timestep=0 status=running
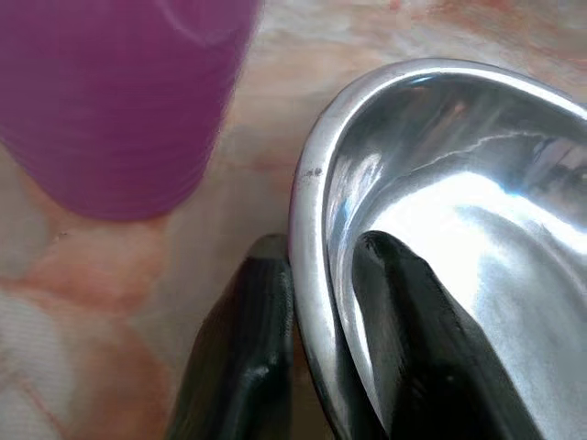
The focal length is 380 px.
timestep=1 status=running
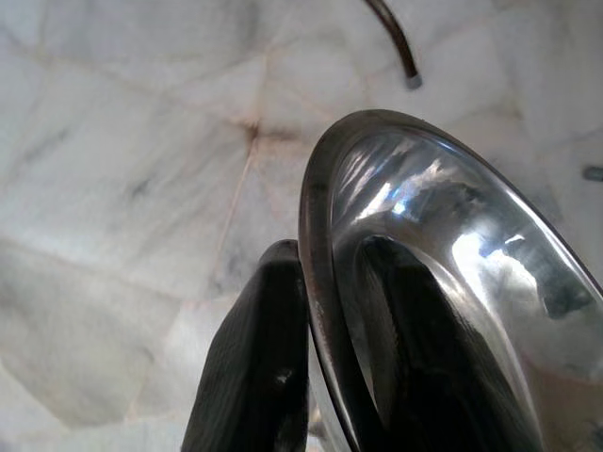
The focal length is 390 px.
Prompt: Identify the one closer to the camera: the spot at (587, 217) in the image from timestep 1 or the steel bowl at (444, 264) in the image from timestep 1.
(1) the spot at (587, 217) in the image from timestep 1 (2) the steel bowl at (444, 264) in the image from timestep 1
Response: (2)

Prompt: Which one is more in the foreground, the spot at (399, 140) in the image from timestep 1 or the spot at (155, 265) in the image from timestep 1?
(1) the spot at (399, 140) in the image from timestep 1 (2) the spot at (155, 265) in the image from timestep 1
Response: (1)

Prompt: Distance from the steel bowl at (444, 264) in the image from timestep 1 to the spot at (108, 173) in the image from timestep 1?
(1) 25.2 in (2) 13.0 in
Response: (1)

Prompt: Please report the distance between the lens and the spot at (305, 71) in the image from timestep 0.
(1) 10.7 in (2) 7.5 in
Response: (2)

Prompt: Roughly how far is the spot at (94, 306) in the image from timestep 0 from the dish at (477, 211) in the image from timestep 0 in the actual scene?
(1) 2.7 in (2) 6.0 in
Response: (2)

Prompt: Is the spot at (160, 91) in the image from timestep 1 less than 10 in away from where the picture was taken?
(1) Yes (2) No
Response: (2)

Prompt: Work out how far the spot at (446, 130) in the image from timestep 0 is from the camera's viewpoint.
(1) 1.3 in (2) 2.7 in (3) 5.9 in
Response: (3)

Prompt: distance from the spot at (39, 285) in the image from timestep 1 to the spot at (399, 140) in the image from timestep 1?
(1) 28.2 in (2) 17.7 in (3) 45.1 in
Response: (1)

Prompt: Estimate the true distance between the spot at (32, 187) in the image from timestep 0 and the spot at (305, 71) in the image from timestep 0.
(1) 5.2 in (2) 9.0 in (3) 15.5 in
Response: (1)

